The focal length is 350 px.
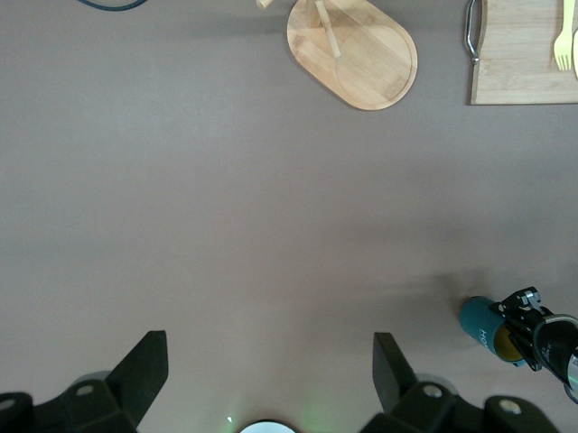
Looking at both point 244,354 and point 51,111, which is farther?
point 244,354

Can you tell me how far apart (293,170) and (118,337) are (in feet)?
1.52

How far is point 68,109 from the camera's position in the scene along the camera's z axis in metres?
0.57

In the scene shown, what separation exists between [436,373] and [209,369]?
44.5cm

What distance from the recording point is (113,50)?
1.816 ft

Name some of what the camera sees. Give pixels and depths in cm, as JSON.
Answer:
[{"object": "table", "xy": [272, 370], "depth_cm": 68.4}, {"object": "cup", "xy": [479, 327], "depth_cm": 57.9}]

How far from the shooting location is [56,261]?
0.64 m

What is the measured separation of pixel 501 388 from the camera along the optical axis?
69.0cm

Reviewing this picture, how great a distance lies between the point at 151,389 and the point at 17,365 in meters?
0.77

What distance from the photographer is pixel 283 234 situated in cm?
62.1

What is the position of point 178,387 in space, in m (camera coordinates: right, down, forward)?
(-0.227, 0.334, 0.694)

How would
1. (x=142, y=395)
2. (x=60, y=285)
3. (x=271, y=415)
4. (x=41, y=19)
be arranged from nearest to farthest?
(x=142, y=395) < (x=41, y=19) < (x=60, y=285) < (x=271, y=415)

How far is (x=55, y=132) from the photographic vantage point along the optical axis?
1.913ft

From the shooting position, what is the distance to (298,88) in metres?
0.57

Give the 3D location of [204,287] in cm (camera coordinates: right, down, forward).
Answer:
(-16.1, 12.4, 64.5)

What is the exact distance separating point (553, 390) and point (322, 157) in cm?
65.2

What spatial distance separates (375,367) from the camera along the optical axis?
0.15 meters

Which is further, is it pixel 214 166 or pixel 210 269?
pixel 210 269
